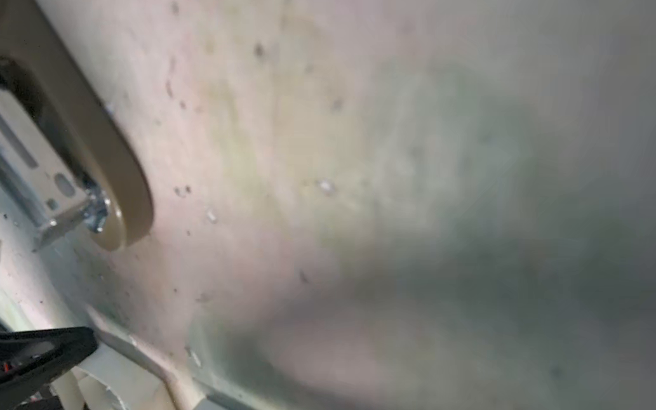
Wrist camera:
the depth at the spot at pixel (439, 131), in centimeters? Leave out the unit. 4.8
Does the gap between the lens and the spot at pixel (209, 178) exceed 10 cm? No.
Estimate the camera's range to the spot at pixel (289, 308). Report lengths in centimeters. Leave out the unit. 7.5
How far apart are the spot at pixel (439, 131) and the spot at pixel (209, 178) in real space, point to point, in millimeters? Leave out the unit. 40
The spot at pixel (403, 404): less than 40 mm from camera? No.
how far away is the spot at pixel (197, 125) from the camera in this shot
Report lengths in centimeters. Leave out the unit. 6.9
